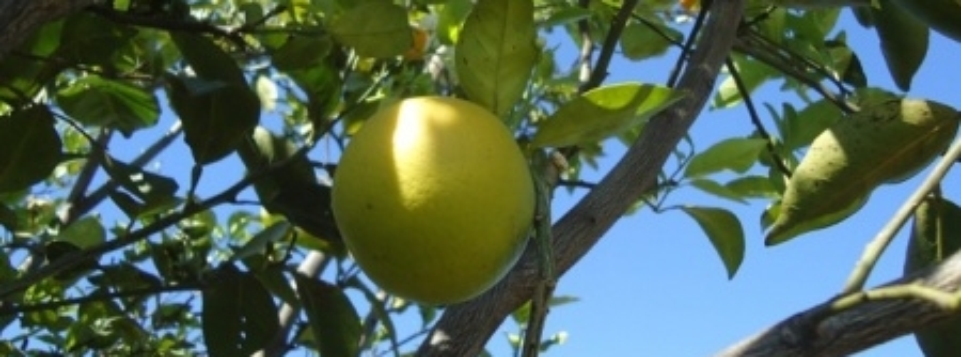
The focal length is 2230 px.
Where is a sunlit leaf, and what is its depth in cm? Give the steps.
Location: (861, 161)
Edge pixels: (765, 238), (947, 105)
Span in the image = √((947 - 765)² + (238 - 105)²) = 225 px
True span ≈ 11.1 cm
Depth = focal length × true span / span in the image = 2230 × 11.1 / 225 = 110.0 cm
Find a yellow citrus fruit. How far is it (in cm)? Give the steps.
Location: (434, 199)
Edge pixels: (408, 99), (458, 300)
Span in the image = √((458 - 408)² + (300 - 99)²) = 207 px
True span ≈ 9.8 cm
Depth = focal length × true span / span in the image = 2230 × 9.8 / 207 = 105.6 cm
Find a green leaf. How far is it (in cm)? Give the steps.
Location: (603, 114)
Edge pixels: (532, 140), (682, 92)
Span in the image = √((682 - 532)² + (140 - 92)²) = 157 px
True span ≈ 7.8 cm
Depth = focal length × true span / span in the image = 2230 × 7.8 / 157 = 110.8 cm
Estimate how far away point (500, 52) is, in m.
1.101
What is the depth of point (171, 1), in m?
1.456
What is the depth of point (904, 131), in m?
1.096
